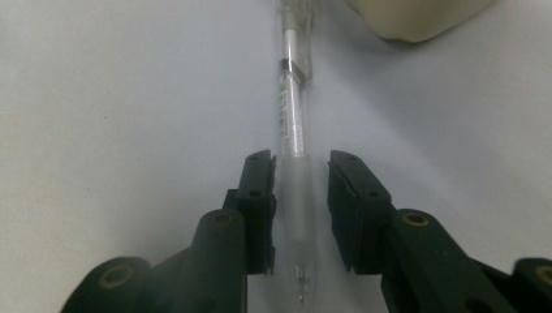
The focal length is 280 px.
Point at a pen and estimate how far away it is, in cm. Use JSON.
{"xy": [296, 206], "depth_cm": 10.6}
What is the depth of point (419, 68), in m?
0.125
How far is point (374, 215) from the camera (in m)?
0.070
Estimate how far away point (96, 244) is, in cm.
11.5
